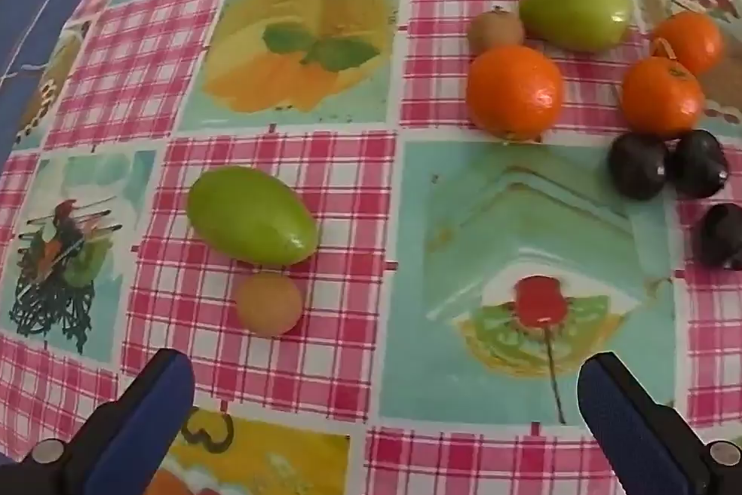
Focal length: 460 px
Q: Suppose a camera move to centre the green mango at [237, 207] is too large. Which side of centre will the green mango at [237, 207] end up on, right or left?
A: Right
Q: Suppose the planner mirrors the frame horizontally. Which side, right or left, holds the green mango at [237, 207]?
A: Right
